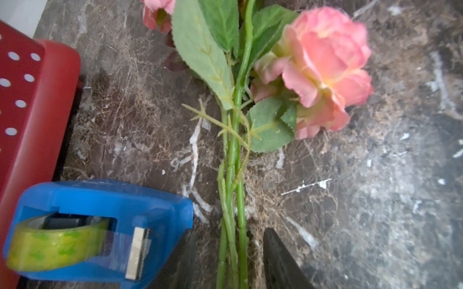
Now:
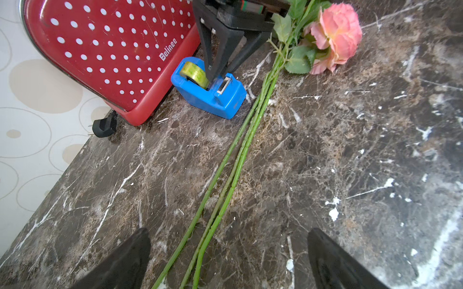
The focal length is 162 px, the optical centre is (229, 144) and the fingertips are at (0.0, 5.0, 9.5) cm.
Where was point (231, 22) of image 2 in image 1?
out of view
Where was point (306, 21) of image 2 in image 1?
[259, 53]
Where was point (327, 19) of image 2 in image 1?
[318, 53]
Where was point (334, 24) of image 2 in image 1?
[338, 62]
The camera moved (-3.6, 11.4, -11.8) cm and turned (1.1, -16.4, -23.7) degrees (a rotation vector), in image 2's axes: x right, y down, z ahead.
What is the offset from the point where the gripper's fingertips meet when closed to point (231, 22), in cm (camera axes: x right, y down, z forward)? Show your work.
In image 1: out of view, so can't triangulate
Depth by eye ≈ 14.4 cm
Right of the camera ≈ 0.2 cm
Down from the camera ≈ -10.2 cm
Offset = (right, down, depth) − fingertips = (0.2, -10.2, 14.4) − (0.0, 5.0, 9.5) = (0.2, -15.2, 4.9) cm
Between the fingers? no
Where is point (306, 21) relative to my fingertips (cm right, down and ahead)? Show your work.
In image 1: (259, 53)
Lens distortion: small, but non-square pixels can throw off triangulation
Depth by eye ≈ 21.0 cm
Right of the camera ≈ 10.0 cm
Down from the camera ≈ -14.9 cm
Offset = (right, down, depth) − fingertips = (10.0, -14.9, 21.0) − (0.0, 5.0, 9.5) = (10.0, -19.9, 11.5) cm
Between the fingers? no
